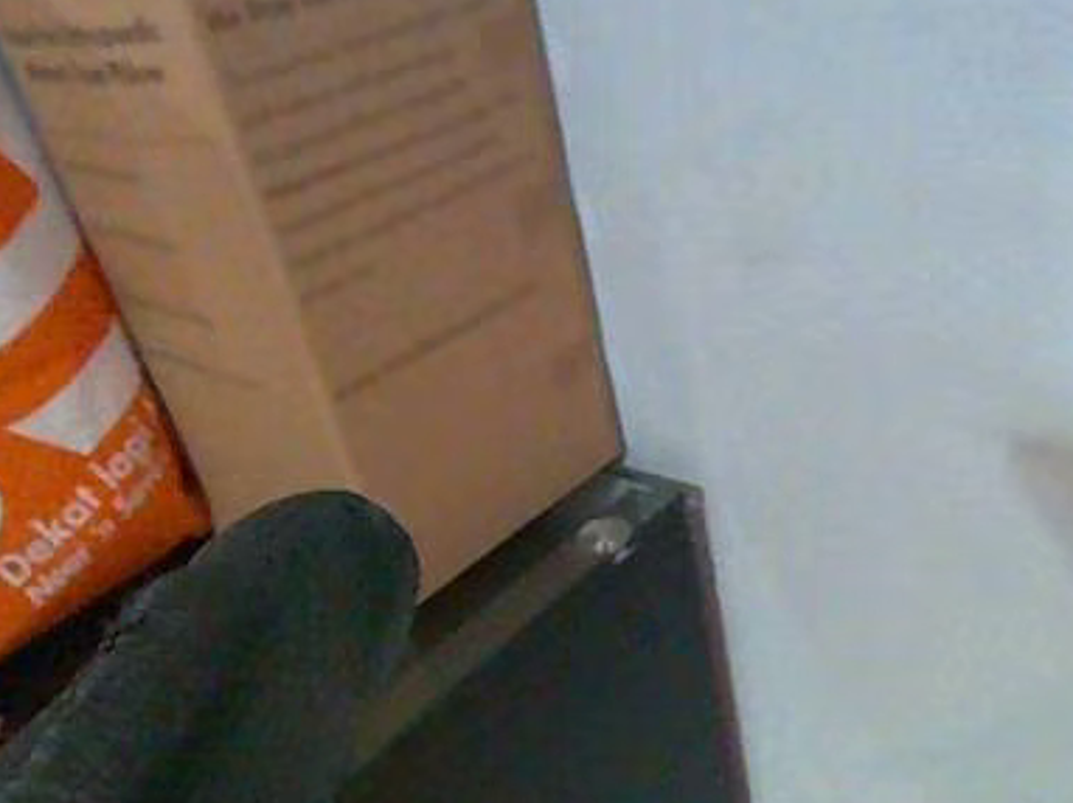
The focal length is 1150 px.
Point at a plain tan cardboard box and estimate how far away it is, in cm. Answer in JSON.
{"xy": [262, 9], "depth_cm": 41.5}
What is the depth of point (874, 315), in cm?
49.5
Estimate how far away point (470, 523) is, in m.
0.56
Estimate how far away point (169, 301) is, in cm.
51.8
